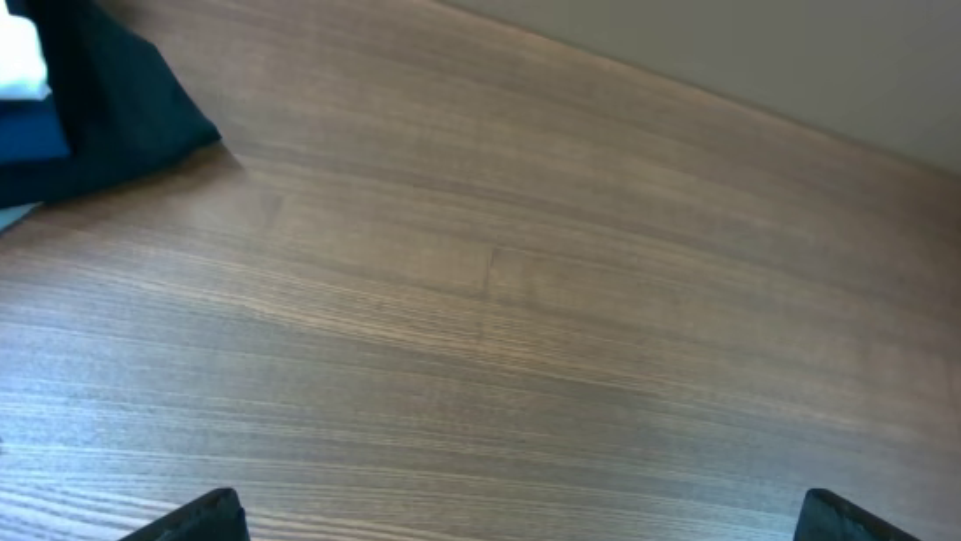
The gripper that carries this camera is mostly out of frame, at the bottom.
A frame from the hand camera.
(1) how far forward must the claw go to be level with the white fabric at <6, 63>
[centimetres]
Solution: 24.7 centimeters
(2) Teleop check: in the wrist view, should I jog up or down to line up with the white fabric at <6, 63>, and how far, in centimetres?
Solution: up 6.1 centimeters
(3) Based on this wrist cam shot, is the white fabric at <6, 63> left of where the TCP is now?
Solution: yes
